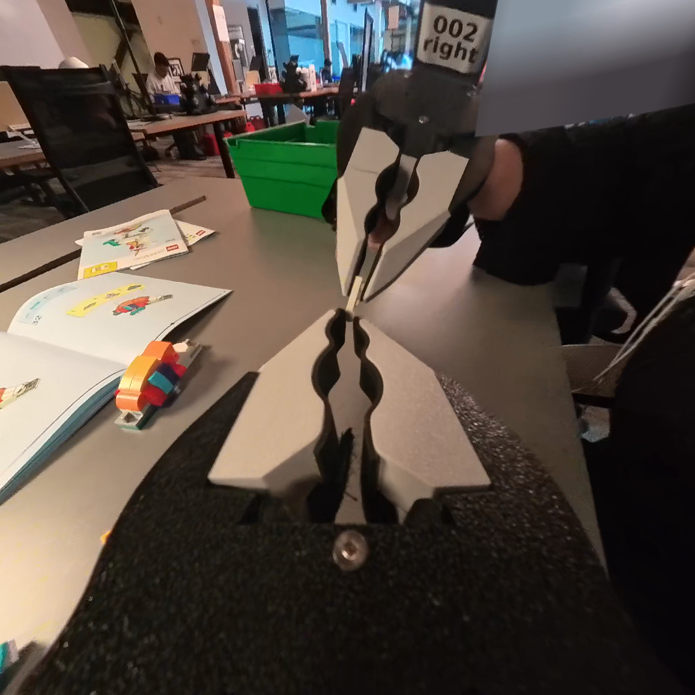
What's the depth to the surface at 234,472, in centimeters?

Estimated at 6.6 centimeters.

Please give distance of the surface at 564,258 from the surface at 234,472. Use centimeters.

About 34.6 centimeters, straight-line.

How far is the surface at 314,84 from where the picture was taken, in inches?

Maybe 151.1 inches.

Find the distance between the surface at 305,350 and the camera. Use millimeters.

106 millimeters or so.

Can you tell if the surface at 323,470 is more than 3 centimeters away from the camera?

yes

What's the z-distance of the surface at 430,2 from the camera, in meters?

Around 0.151 meters.

